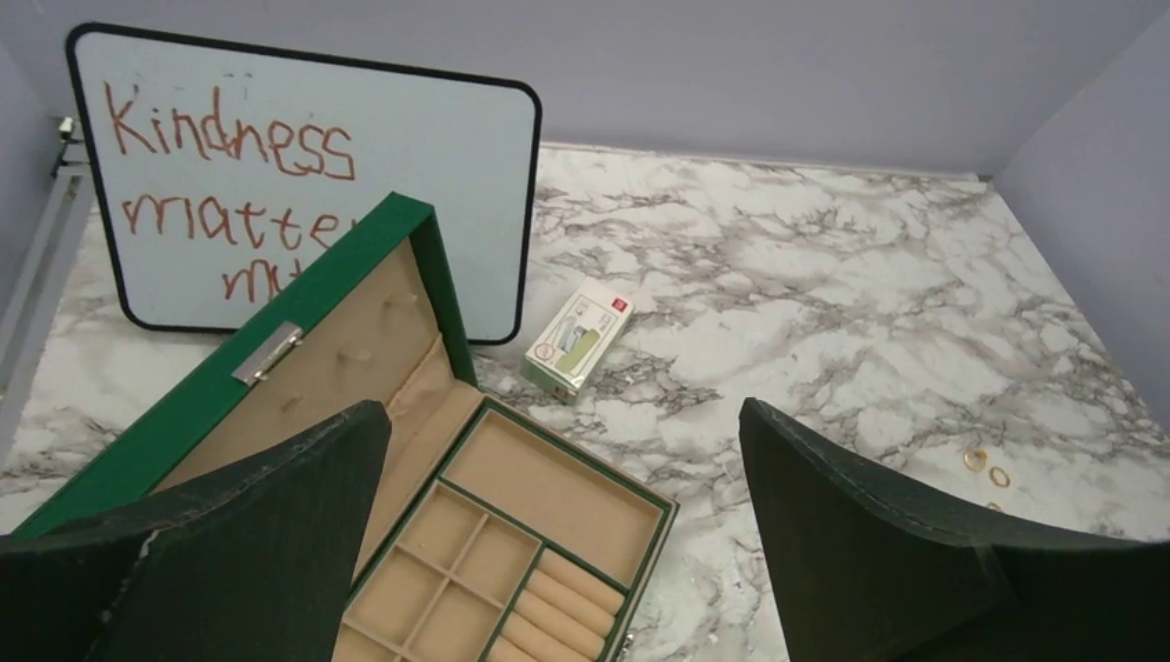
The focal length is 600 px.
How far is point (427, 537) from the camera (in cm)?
39.4
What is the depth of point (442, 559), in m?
0.389
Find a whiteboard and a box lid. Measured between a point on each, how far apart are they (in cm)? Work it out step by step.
Whiteboard: at (254, 141), depth ≈ 40.9 cm
Box lid: at (164, 435), depth ≈ 22.7 cm
Gap in the image plane ≈ 18.6 cm
Depth gap = 40.9 - 22.7 = 18.2 cm
Total distance = √(gap in the image plane² + depth gap²) = √(18.6² + 18.2²) = 26.0 cm
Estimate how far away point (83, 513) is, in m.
0.207
